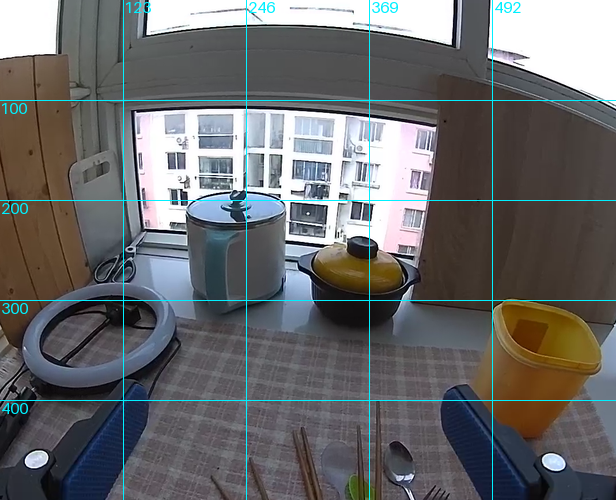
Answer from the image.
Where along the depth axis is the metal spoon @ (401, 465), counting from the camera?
Relative to the camera, the metal spoon @ (401, 465) sits at a depth of 324 millimetres.
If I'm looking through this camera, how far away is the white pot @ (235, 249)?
The white pot @ (235, 249) has a depth from the camera of 514 millimetres.
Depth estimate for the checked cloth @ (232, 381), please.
The camera depth at the checked cloth @ (232, 381) is 426 millimetres.
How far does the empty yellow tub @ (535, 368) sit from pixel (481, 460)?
The distance from pixel (481, 460) to the empty yellow tub @ (535, 368) is 299 millimetres.
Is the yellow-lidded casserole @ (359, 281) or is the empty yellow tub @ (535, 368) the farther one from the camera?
Depth comparison of the yellow-lidded casserole @ (359, 281) and the empty yellow tub @ (535, 368): the farther is the yellow-lidded casserole.
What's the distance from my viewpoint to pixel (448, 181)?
The range from the camera to pixel (448, 181) is 562 millimetres.
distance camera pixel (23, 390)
The distance between the camera and pixel (23, 390) comes out to 315 millimetres.
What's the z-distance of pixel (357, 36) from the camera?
The z-distance from the camera to pixel (357, 36) is 525 millimetres.
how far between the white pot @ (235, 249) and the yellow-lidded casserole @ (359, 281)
The Euclidean distance from the white pot @ (235, 249) to the yellow-lidded casserole @ (359, 281) measures 188 millimetres.
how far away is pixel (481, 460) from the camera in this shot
The distance from the camera to pixel (481, 460) is 75 millimetres.
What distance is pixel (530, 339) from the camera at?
In this image, the depth of pixel (530, 339) is roughly 398 millimetres.
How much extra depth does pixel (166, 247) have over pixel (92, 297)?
Relative to the camera, pixel (166, 247) is deeper than pixel (92, 297) by 227 millimetres.
